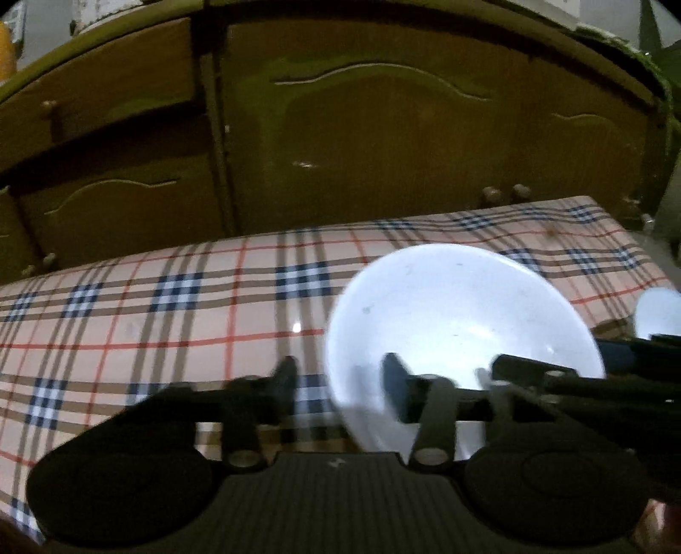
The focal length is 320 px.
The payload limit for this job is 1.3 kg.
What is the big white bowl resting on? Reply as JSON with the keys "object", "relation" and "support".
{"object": "white bowl", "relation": "on", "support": "plaid tablecloth"}

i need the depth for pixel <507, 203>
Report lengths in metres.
0.422 m

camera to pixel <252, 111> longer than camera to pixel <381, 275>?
Yes

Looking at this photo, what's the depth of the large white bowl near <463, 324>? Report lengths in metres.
0.193 m

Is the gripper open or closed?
The gripper is open.

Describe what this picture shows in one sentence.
A black gripper is held over a table with a plaid cloth and a white bowl on it, with a brown wooden cabinet behind.

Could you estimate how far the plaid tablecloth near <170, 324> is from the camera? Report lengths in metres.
0.207 m

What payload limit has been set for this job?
1.3 kg

